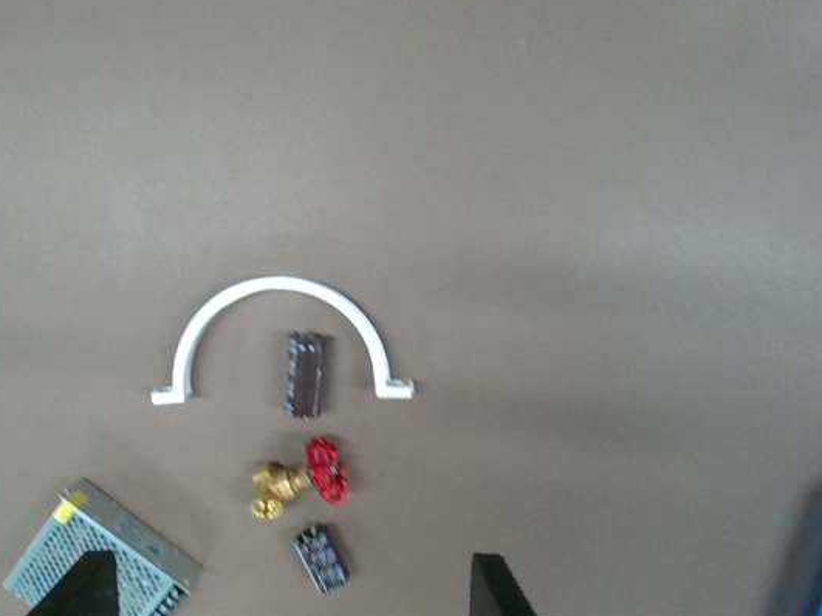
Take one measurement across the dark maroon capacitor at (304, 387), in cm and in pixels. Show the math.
Physical size: about 6.4 cm
Edges: (303, 418), (307, 333)
Apparent size = sqrt((307 - 303)^2 + (418 - 333)^2) = 85 px
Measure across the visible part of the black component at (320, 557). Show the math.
Physical size: about 5.2 cm
Edges: (307, 528), (335, 589)
Apparent size = sqrt((335 - 307)^2 + (589 - 528)^2) = 67 px
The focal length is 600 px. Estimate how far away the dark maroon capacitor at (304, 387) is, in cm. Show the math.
Depth = focal length * physical size / apparent size = 600 * 6.4 / 85 = 45.2 cm
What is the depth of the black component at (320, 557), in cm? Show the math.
Depth = focal length * physical size / apparent size = 600 * 5.2 / 67 = 46.6 cm
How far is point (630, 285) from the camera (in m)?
0.440
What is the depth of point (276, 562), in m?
0.508
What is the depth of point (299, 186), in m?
0.445
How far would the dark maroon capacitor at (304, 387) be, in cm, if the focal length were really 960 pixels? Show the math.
Depth = focal length * physical size / apparent size = 960 * 6.4 / 85 = 72.3 cm
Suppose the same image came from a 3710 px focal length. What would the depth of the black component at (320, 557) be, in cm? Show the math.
Depth = focal length * physical size / apparent size = 3710 * 5.2 / 67 = 287.9 cm
